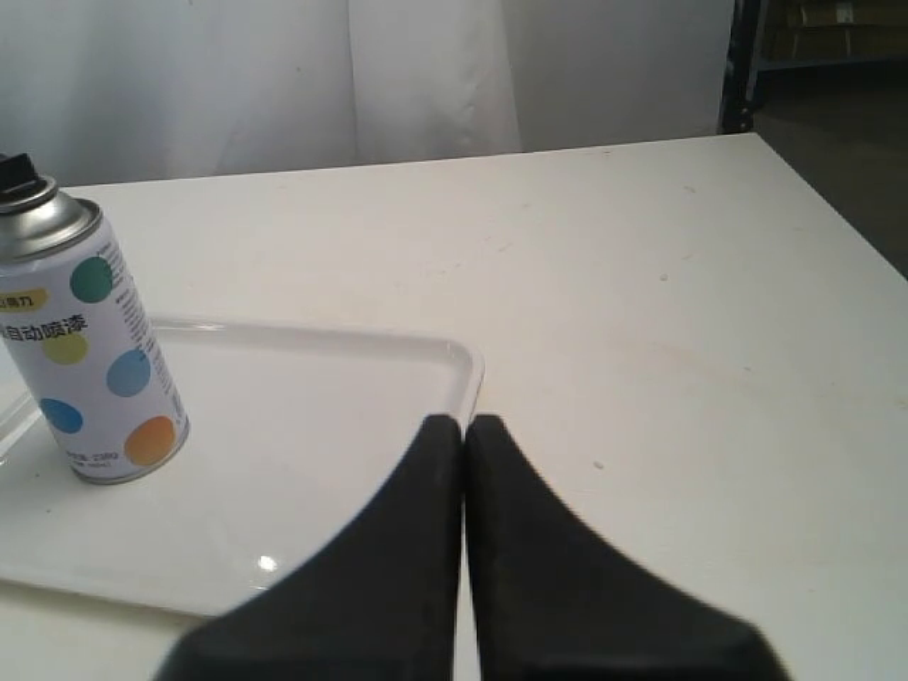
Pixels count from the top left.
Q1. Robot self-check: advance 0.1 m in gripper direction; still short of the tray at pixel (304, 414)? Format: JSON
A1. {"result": true}

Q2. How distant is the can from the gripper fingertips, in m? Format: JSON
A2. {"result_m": 0.254}

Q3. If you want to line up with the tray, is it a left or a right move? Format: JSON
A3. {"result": "left"}

